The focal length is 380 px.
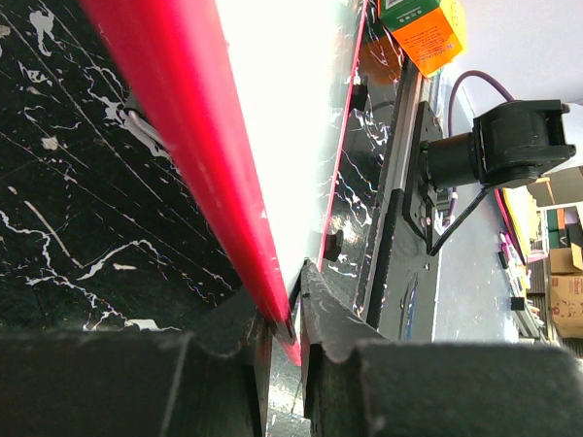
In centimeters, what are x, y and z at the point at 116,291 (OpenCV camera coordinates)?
(-8.3, 3.5, 17.8)

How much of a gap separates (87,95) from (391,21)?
38.2 cm

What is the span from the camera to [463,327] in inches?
21.24

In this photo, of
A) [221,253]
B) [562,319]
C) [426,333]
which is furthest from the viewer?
[562,319]

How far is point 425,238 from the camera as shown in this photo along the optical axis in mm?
457

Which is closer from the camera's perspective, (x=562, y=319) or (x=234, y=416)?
(x=234, y=416)

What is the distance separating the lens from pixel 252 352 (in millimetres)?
81

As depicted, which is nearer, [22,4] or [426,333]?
[22,4]

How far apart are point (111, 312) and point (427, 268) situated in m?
0.376

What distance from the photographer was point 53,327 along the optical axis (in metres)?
0.157

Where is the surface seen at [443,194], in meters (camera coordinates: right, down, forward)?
(0.207, -0.032, 0.516)

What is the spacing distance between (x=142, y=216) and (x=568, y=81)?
0.785 metres

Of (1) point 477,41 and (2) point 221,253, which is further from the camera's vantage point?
(1) point 477,41

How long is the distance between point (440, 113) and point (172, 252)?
500 mm

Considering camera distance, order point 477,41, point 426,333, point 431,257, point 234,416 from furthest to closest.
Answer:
point 477,41 > point 431,257 > point 426,333 > point 234,416

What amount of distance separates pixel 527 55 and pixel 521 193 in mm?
329

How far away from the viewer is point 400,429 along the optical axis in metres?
0.034

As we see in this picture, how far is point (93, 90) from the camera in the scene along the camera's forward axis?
18.3 cm

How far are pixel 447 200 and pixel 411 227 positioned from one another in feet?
0.394

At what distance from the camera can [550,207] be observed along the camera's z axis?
120.95 inches

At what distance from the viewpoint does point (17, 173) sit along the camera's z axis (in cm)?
15.4

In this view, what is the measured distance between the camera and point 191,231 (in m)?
0.216

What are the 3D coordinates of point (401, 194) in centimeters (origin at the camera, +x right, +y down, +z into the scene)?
(12.4, -2.7, 42.7)
